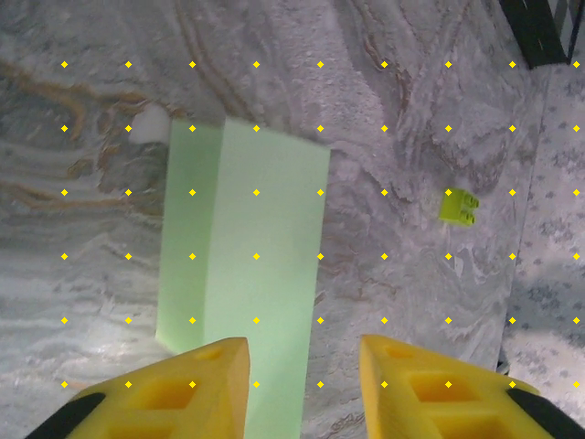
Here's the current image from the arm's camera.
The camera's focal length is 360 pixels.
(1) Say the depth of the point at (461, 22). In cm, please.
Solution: 32.2
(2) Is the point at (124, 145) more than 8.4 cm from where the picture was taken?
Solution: yes
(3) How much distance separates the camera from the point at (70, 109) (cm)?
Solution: 13.1
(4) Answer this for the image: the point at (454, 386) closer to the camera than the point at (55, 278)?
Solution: yes
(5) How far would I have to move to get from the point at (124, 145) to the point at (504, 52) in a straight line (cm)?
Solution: 43.0
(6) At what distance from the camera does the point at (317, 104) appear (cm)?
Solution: 21.7
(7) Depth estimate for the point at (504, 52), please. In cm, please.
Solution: 40.3
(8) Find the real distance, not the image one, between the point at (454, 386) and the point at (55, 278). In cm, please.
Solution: 14.1
